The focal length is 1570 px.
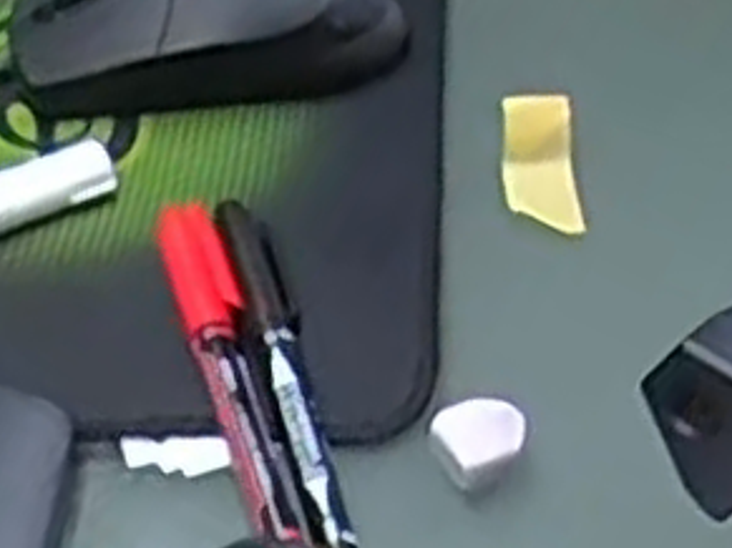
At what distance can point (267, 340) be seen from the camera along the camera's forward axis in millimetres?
380

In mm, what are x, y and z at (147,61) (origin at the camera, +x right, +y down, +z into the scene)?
(-60, -59, 448)

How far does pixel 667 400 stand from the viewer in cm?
27.6

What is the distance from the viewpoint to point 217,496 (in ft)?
1.181

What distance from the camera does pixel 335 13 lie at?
47.0cm

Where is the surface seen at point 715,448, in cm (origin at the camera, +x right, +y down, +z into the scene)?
(6.2, 3.1, 27.5)

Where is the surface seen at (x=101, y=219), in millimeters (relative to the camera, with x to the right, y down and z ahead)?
(-70, -14, 429)

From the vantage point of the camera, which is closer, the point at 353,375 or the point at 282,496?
the point at 282,496

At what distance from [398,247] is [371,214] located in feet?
0.045

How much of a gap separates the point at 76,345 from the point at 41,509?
0.198 ft

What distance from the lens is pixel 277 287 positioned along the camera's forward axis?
396mm

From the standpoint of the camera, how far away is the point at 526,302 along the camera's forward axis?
0.426 m

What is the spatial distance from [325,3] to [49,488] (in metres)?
0.180

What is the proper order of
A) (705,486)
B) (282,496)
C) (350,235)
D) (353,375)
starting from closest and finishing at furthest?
(705,486) < (282,496) < (353,375) < (350,235)

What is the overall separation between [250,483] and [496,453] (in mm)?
56

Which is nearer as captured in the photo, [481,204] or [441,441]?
[441,441]

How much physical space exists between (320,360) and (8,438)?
74 millimetres

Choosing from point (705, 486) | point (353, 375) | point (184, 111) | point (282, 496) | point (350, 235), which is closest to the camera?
point (705, 486)

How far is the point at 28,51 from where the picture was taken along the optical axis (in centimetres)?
45.8

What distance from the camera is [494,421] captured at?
14.31 inches

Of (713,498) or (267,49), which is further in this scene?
(267,49)

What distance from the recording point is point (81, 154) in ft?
1.409

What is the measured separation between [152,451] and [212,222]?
0.068 metres
